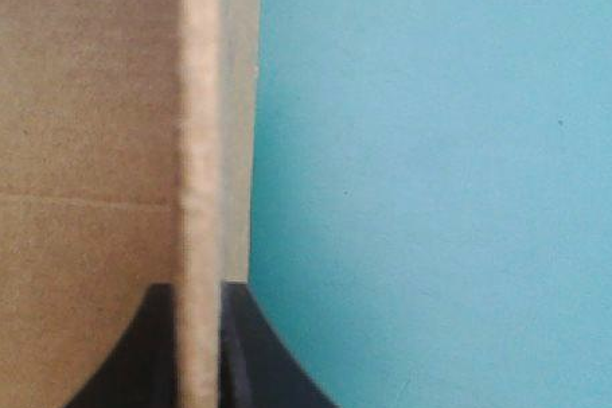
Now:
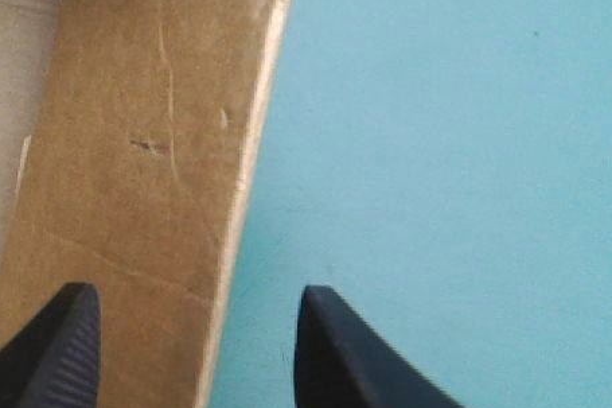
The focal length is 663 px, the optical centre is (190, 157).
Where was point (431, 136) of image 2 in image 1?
[470, 217]
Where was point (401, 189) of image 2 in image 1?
[443, 265]
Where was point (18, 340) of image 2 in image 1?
on the gripper
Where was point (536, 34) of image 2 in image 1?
[569, 124]
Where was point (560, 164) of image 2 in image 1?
[602, 246]
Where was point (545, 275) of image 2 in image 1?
[594, 355]
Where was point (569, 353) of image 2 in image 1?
out of view
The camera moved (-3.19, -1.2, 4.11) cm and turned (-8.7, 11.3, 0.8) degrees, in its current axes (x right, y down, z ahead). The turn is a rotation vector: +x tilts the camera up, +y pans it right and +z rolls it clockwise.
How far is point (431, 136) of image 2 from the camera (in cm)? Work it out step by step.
Match in image 1: (470, 217)
Lens distortion: small
Corrected for the turn = (470, 217) rotated by (8.7, -11.3, -0.8) degrees = (326, 112)
Disparity in x = 326 − 431 = -105 px
Pixels from centre = 326 − 190 = 136 px
Depth = (focal length × move right − pixels from centre × move ahead) ÷ disparity = (663 × (-3.19) − 136 × 4.11) ÷ (-105) = (-2114.97 − 558.96) ÷ (-105) = -2673.93 ÷ (-105) = 25.5 cm
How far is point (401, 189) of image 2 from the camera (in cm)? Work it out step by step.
Match in image 1: (443, 265)
Lens distortion: small
Corrected for the turn = (443, 265) rotated by (8.7, -11.3, -0.8) degrees = (300, 158)
Disparity in x = 300 − 401 = -101 px
Pixels from centre = 300 − 190 = 110 px
Depth = (focal length × move right − pixels from centre × move ahead) ÷ disparity = (663 × (-3.19) − 110 × 4.11) ÷ (-101) = (-2114.97 − 452.1) ÷ (-101) = -2567.07 ÷ (-101) = 25.4 cm
